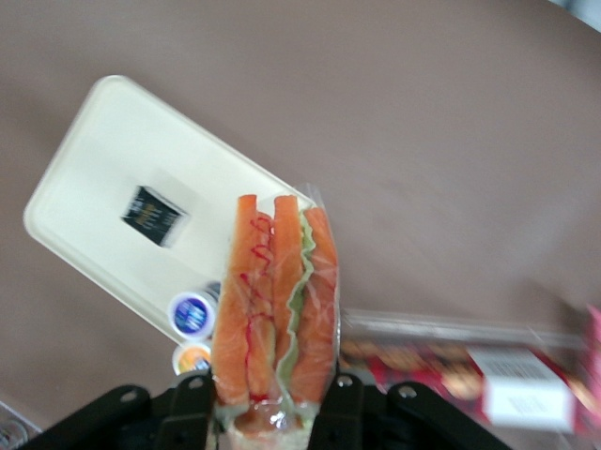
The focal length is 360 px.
Less than 300 millimeters between the lens and point (234, 318)?
=> Yes.
Checking: how far is point (96, 248) from my camera right now? No need to be exact.
=> Roughly 518 millimeters.
Let me know the depth of point (439, 202). No need to be exact.
=> Roughly 463 millimeters.
Is it more than 230 millimeters from the camera to point (102, 284)?
=> Yes.
How far apart, point to point, are point (102, 284) and point (96, 248)? No need to be exact.
=> Roughly 52 millimeters.
what depth is point (400, 26) at
No need to be exact.
=> Roughly 464 millimeters.
